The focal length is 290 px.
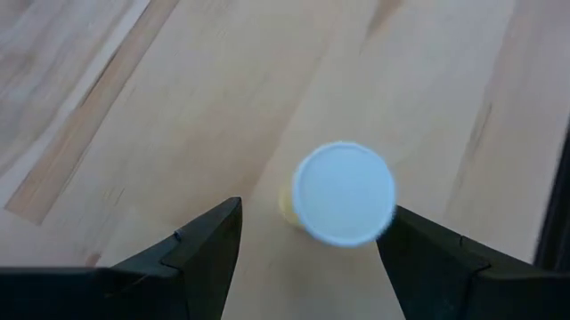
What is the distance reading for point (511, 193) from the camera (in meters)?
0.158

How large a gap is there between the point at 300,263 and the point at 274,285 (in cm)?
1.6

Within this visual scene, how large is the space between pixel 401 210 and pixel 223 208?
5.8 cm

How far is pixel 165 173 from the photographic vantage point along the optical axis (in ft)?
0.444

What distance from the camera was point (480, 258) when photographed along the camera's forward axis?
63 mm

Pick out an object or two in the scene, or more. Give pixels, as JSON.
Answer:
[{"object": "white cap", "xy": [344, 194]}]

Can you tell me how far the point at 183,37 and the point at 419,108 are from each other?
0.428ft

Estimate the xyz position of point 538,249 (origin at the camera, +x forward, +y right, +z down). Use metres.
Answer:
(0.154, 0.136, 0.047)

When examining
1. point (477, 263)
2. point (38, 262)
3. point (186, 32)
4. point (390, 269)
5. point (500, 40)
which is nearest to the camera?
point (477, 263)

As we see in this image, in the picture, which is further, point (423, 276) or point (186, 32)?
point (186, 32)

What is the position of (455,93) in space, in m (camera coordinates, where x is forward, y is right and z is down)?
(0.162, 0.096, -0.039)

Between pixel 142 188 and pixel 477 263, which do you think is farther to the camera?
pixel 142 188

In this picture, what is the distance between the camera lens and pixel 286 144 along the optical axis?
14.5cm

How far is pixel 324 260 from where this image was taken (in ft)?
0.458

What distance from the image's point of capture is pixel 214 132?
0.463 ft

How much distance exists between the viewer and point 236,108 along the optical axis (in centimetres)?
14.5

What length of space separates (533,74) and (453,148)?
73 millimetres

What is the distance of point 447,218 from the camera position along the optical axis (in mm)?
151
